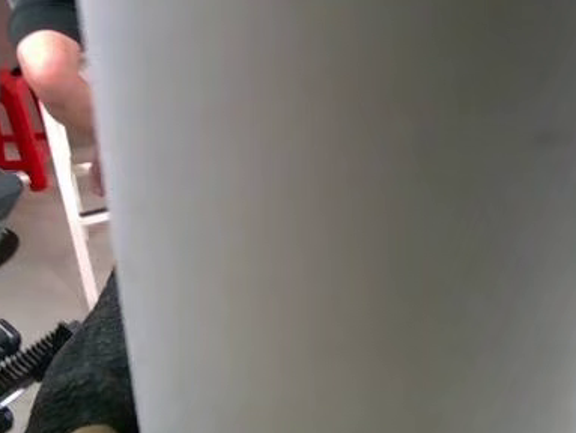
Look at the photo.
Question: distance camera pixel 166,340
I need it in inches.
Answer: about 2.5 inches

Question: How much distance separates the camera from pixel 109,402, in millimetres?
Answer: about 68 millimetres

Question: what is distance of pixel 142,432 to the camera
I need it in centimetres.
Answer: about 6.8 centimetres

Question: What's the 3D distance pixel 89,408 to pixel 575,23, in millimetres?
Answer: about 59 millimetres

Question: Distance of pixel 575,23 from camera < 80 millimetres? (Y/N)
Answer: Y

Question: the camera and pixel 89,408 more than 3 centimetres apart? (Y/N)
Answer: Y

